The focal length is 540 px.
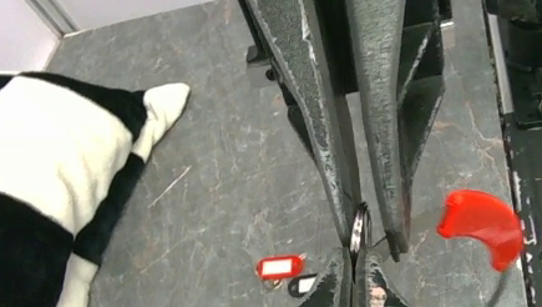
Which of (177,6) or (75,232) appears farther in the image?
(177,6)

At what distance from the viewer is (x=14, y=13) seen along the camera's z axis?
0.970 m

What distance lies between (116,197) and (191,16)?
0.365m

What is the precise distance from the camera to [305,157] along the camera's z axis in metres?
0.619

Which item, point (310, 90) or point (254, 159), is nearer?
point (310, 90)

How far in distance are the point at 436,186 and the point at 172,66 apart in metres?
0.462

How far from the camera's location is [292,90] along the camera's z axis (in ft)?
0.485

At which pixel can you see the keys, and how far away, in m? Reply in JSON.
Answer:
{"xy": [278, 266], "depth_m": 0.532}

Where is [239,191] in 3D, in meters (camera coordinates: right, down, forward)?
(-0.033, 0.044, 0.623)

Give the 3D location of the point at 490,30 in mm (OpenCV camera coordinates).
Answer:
(267, -150, 633)

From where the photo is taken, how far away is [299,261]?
0.528 m

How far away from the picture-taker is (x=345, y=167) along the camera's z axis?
6.04 inches

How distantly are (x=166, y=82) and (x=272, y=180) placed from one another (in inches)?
11.02

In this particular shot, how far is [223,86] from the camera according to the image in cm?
75.9

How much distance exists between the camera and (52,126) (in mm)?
612

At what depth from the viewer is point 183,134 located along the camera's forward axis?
72.4 cm

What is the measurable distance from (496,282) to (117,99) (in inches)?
18.92

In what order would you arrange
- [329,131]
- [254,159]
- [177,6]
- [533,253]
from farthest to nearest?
[177,6] > [254,159] > [533,253] > [329,131]
